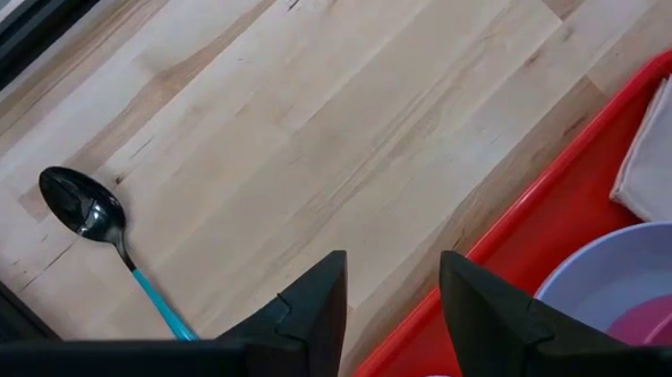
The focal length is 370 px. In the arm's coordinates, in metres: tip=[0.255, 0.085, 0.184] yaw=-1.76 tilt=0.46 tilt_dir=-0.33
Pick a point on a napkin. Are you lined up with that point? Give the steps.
Napkin: at (669, 188)
Going straight down, the gripper lands at: (362, 255)
Offset right in the image ≈ 0.251 m
Offset up in the image ≈ 0.053 m
Image right, in the arm's axes = (cos(yaw), sin(yaw)) = (cos(-1.76), sin(-1.76)) = (-0.188, -0.982)
Image up, in the arm's axes = (-sin(yaw), cos(yaw)) = (0.982, -0.188)
Move = offset right * image right + offset up * image up = 0.251 * (-0.188, -0.982) + 0.053 * (0.982, -0.188) = (0.005, -0.256) m
Goal = tip + move = (0.255, 0.085) + (0.005, -0.256) = (0.260, -0.171) m
Distance to move = sqrt(0.005^2 + (-0.256)^2) = 0.256 m
Lined up (within 0.02 m)? 0.256 >= 0.02, so no
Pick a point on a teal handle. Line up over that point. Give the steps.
Teal handle: at (162, 309)
Going straight down, the gripper lands at: (362, 255)
Offset right in the image ≈ -0.157 m
Offset up in the image ≈ -0.041 m
Image right, in the arm's axes = (cos(yaw), sin(yaw)) = (cos(-1.76), sin(-1.76)) = (-0.188, -0.982)
Image up, in the arm's axes = (-sin(yaw), cos(yaw)) = (0.982, -0.188)
Move = offset right * image right + offset up * image up = -0.157 * (-0.188, -0.982) + (-0.041) * (0.982, -0.188) = (-0.011, 0.162) m
Goal = tip + move = (0.255, 0.085) + (-0.011, 0.162) = (0.244, 0.247) m
Distance to move = sqrt((-0.011)^2 + 0.162^2) = 0.162 m
Lined up before the move (within 0.02 m)? 0.162 >= 0.02, so no
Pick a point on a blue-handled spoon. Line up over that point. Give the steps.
Blue-handled spoon: at (84, 204)
Going straight down, the gripper lands at: (362, 255)
Offset right in the image ≈ -0.206 m
Offset up in the image ≈ 0.039 m
Image right, in the arm's axes = (cos(yaw), sin(yaw)) = (cos(-1.76), sin(-1.76)) = (-0.188, -0.982)
Image up, in the arm's axes = (-sin(yaw), cos(yaw)) = (0.982, -0.188)
Move = offset right * image right + offset up * image up = -0.206 * (-0.188, -0.982) + 0.039 * (0.982, -0.188) = (0.077, 0.195) m
Goal = tip + move = (0.255, 0.085) + (0.077, 0.195) = (0.332, 0.280) m
Distance to move = sqrt(0.077^2 + 0.195^2) = 0.210 m
Lined up before the move (within 0.02 m)? 0.210 >= 0.02, so no
